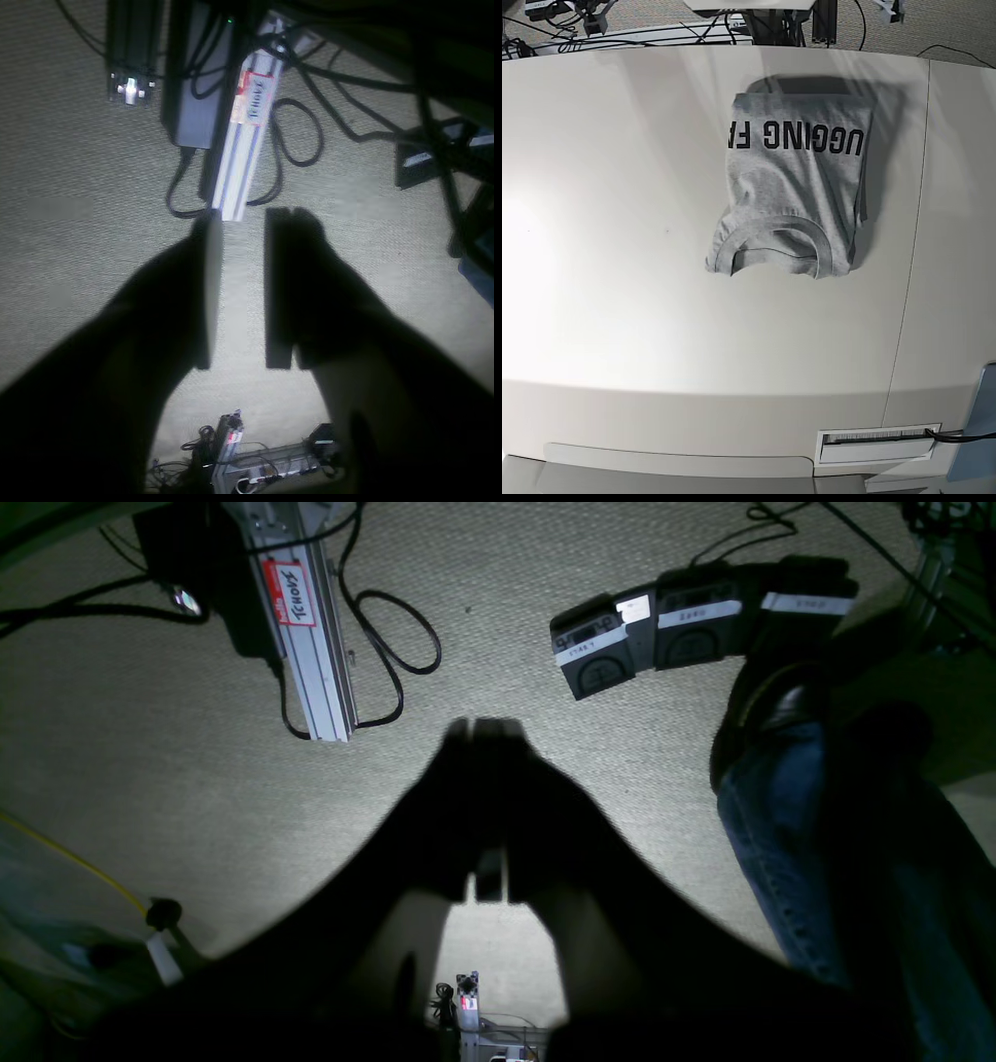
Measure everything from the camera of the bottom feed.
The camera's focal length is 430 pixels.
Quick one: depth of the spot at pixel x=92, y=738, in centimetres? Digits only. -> 85
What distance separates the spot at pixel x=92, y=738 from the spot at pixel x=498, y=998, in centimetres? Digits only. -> 130
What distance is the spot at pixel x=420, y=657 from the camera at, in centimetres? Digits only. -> 70
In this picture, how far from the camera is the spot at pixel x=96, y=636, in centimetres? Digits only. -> 72
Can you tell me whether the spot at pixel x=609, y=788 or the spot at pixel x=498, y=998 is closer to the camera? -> spot at pixel x=609, y=788
